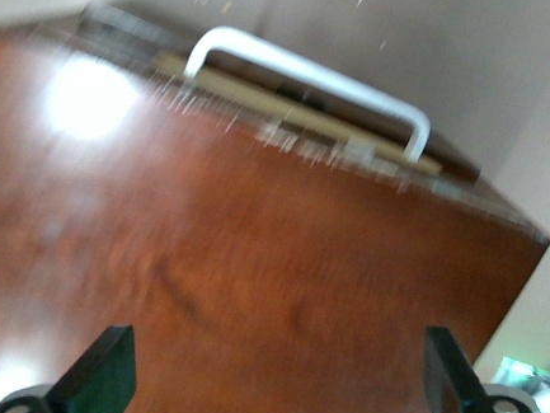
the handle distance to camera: 33.6 centimetres
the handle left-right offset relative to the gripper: left by 3.4 centimetres
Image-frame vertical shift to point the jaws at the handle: up
